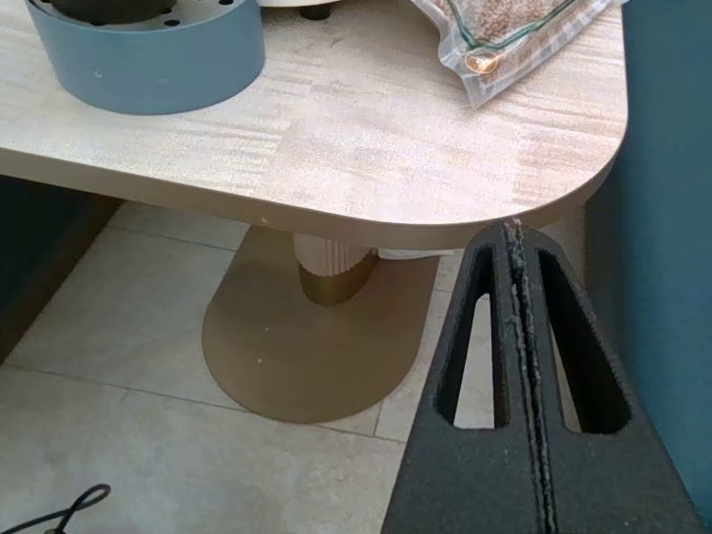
the spot at column 358, row 138 depth estimate - 34.6 centimetres
farther of the spot at column 58, row 287 and the spot at column 576, row 159 - the spot at column 58, row 287
range to the spot at column 286, row 472 - 91.3 centimetres
the spot at column 337, row 336 distance from viewpoint - 104.7 centimetres
